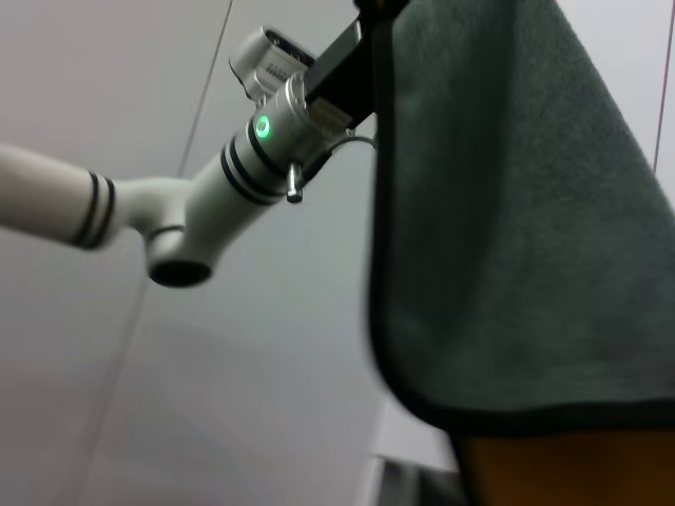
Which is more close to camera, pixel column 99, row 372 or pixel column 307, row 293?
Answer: Pixel column 99, row 372.
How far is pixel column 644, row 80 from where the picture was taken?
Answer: 72.4cm.
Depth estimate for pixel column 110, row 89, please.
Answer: 74.6cm.
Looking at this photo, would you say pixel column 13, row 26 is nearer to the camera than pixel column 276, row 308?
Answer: Yep.
